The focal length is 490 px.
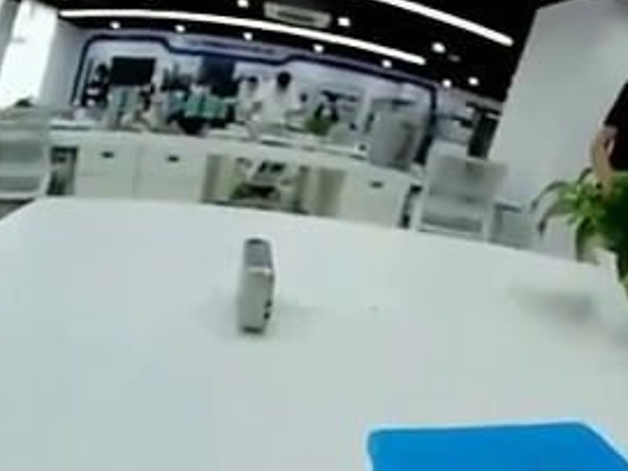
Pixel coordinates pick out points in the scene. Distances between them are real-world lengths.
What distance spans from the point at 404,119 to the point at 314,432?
10.736 feet

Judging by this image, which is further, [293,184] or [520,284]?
[293,184]

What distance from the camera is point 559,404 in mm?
419

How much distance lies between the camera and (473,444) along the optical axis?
0.27 m

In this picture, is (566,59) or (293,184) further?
(293,184)

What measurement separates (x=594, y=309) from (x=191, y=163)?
2215 mm

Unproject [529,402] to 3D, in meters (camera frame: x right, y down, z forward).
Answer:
(0.205, 0.161, 0.418)

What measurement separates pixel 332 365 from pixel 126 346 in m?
0.20

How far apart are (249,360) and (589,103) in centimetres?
304.1

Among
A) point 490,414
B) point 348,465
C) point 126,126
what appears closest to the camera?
point 348,465

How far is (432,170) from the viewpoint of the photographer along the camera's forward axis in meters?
2.90

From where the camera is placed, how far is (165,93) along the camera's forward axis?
5.43 meters

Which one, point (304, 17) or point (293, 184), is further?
point (304, 17)

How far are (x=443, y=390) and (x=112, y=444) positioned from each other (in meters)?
0.30

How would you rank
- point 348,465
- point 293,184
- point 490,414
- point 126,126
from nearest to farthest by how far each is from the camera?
1. point 348,465
2. point 490,414
3. point 293,184
4. point 126,126

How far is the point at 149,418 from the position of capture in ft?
1.09

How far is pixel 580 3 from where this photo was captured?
3.01 m

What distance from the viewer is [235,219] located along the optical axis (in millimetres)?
1010

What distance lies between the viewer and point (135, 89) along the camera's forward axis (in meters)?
5.12

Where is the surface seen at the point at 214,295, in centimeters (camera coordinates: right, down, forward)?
(-12.3, 6.6, 58.7)

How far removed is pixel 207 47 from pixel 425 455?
19.002ft

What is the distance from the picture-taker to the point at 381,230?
3.634 feet

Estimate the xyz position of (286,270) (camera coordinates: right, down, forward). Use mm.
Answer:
(-41, 49, 719)
